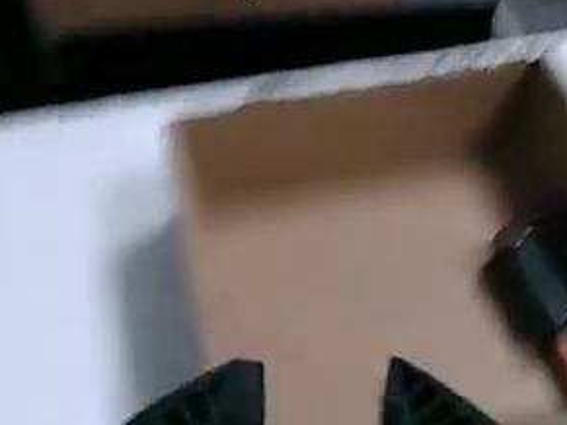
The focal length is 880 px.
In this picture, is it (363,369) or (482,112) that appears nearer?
(363,369)

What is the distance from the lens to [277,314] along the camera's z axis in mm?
328

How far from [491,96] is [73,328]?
189mm

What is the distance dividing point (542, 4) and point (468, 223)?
1546 mm

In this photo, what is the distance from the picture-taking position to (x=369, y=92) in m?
0.345

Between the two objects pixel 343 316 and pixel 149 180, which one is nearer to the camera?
pixel 343 316

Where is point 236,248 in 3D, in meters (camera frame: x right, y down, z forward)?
(-0.019, 0.015, 0.353)

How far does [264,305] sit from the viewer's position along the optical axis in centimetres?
33.2

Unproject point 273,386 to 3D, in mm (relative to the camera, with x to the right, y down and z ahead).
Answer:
(-3, 61, 306)

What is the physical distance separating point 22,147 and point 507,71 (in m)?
0.221

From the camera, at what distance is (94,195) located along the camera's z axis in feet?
1.264

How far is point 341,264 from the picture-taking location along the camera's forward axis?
0.343 meters

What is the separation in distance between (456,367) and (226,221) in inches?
4.51

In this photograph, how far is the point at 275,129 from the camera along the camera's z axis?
13.81 inches

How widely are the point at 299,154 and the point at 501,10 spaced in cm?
152.0

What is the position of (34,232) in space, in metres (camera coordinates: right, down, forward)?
(-0.105, 0.009, 0.374)

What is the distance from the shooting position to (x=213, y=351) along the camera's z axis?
10.25 inches

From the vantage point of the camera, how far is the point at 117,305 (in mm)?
342

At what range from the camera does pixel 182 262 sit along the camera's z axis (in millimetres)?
355

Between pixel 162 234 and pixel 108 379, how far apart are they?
0.234 feet
